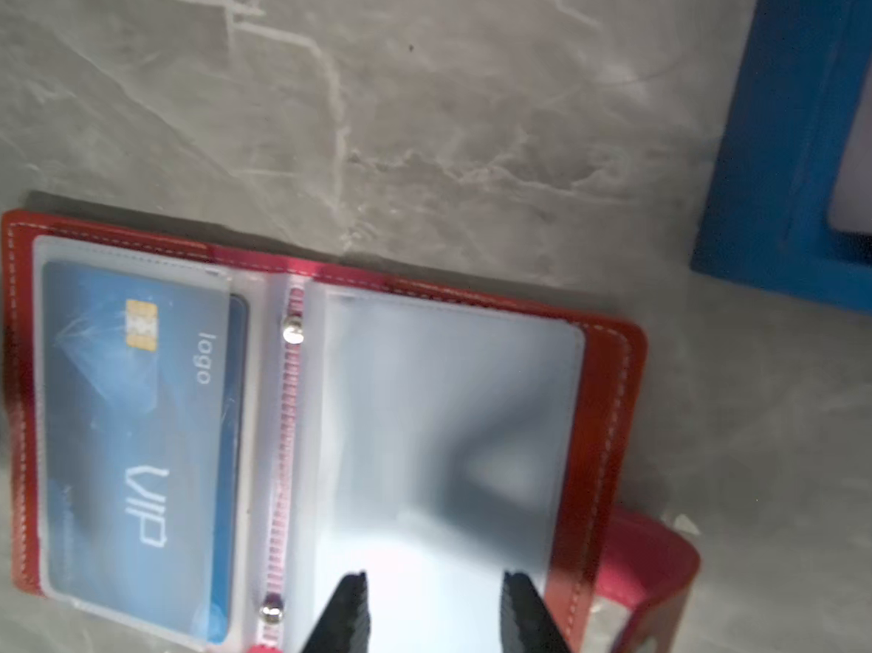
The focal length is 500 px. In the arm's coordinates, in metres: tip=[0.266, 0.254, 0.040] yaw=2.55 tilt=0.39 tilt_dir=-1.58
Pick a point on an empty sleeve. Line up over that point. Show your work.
Empty sleeve: pixel (455, 409)
Spot straight below the gripper: (448, 523)
Gap right in the image ≈ 0.002 m
Gap up in the image ≈ 0.026 m
Image right, in the arm's axes = (cos(yaw), sin(yaw)) = (cos(2.55), sin(2.55)) = (-0.830, 0.558)
Image up, in the arm's axes = (-sin(yaw), cos(yaw)) = (-0.558, -0.830)
Move = gap right * image right + gap up * image up = 0.002 * (-0.830, 0.558) + 0.026 * (-0.558, -0.830) = (-0.016, -0.020) m
New position = tip + move = (0.266, 0.254) + (-0.016, -0.020) = (0.250, 0.234) m
Distance to move = sqrt((-0.016)^2 + (-0.020)^2) = 0.026 m
Lined up already (within 0.02 m)? 0.026 >= 0.02, so no
